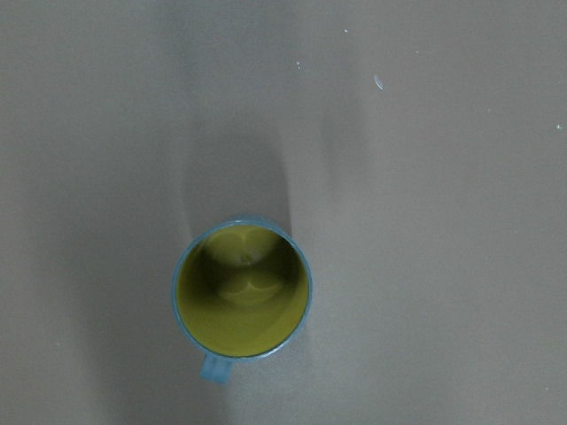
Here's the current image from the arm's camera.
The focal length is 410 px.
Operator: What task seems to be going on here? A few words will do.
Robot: Unclear; perhaps approaching a cup
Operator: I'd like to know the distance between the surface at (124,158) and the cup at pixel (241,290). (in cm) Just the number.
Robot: 14.0
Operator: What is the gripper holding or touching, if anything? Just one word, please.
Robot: Nothing
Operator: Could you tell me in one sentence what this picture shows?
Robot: A blue-rimmed cup with a yellow-green inside and a small handle sits on a plain grey surface, seen from above.
